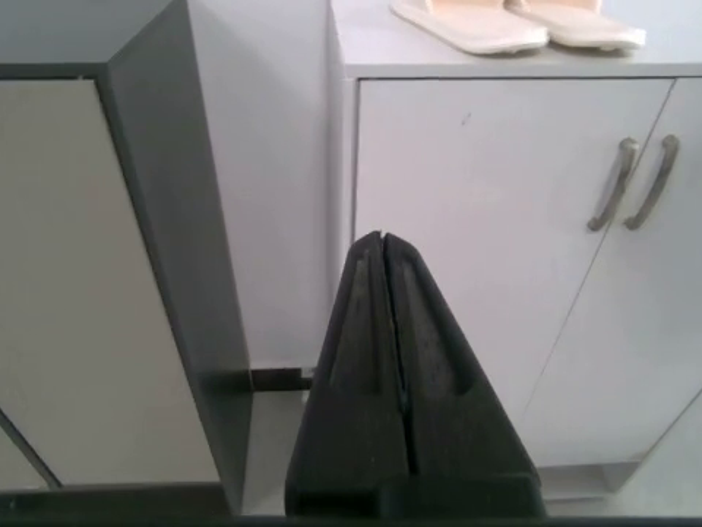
Judging by eye, the spot at pixel (x=483, y=167) is 36.4cm from the camera.
The camera sees the spot at pixel (x=236, y=151) at a depth of 60.2cm.
The distance from the spot at pixel (x=97, y=217) to the spot at pixel (x=614, y=281) is 47.0cm.
Depth comparison of the spot at pixel (x=363, y=75) and the spot at pixel (x=614, y=281): the farther is the spot at pixel (x=614, y=281).
